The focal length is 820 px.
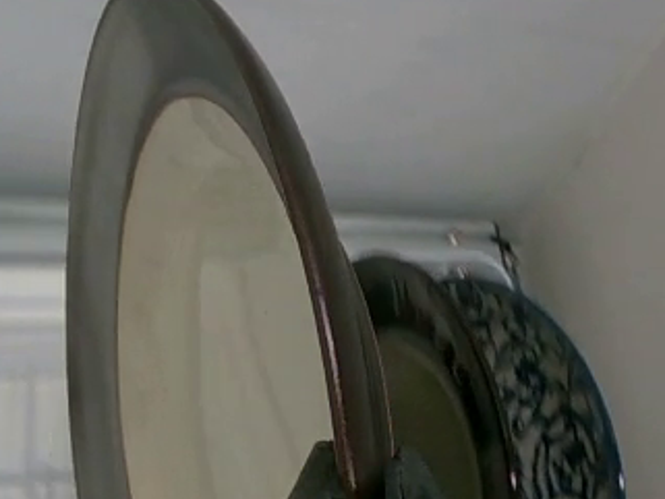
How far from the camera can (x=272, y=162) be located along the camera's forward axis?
15.1 cm

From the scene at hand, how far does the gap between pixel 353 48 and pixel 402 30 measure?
3.0cm

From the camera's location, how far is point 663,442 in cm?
48.0

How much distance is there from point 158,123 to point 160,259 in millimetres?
42

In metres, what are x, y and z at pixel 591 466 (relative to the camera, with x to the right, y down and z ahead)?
(0.098, 0.082, 0.298)

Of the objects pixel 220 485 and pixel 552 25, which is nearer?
pixel 220 485

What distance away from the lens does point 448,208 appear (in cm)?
61.8

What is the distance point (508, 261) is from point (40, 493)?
37.8 centimetres

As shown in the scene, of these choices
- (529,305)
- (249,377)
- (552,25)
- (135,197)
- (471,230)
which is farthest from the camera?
(471,230)

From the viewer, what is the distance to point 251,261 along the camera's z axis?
0.658ft

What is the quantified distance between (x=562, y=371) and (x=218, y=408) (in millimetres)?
147

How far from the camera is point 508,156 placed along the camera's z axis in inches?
22.70

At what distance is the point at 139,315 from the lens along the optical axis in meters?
0.257

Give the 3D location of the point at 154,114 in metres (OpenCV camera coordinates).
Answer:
(-0.046, -0.034, 0.219)

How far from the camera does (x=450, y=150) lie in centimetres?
56.1

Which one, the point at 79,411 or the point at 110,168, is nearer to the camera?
the point at 110,168

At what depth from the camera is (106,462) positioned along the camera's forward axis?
0.286m

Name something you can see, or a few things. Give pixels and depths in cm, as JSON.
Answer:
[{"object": "blue floral plate", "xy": [552, 437], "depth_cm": 32.0}]
